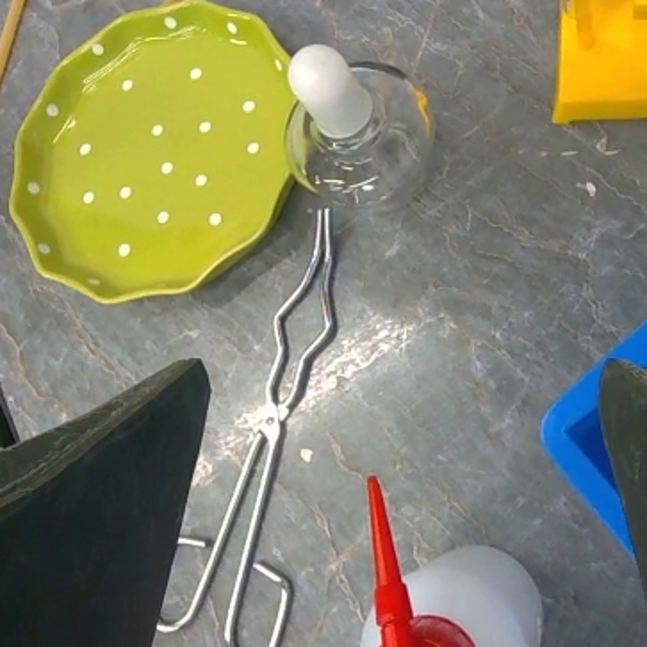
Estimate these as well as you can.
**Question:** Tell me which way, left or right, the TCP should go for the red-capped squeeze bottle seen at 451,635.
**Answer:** right

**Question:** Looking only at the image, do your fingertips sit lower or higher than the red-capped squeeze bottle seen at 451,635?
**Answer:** higher

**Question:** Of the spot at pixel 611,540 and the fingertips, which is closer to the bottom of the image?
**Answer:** the spot at pixel 611,540

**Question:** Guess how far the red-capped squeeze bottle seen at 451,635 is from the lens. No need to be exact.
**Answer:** 21 cm

